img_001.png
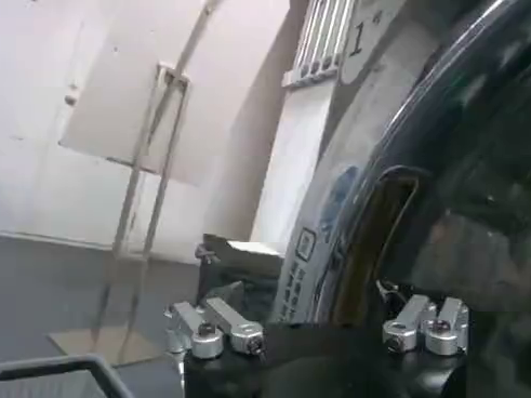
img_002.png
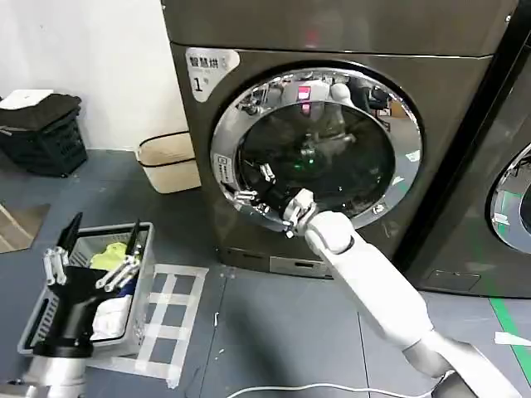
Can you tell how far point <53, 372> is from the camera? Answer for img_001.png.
Point <53, 372> is at a depth of 0.7 m.
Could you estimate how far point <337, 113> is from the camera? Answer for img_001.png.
The camera is separated from point <337, 113> by 0.3 m.
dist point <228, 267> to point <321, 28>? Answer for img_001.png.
Straight-line distance, point <228, 267> to point <321, 28>: 1.4 m.
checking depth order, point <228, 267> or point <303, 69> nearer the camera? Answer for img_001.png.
Depth-wise, of point <228, 267> and point <303, 69>, the nearer is point <228, 267>.
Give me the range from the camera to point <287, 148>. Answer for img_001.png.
Looking through the camera, point <287, 148> is about 2.0 m away.
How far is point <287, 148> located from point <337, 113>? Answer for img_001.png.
The Euclidean distance from point <287, 148> to point <337, 113> measures 1.7 m.
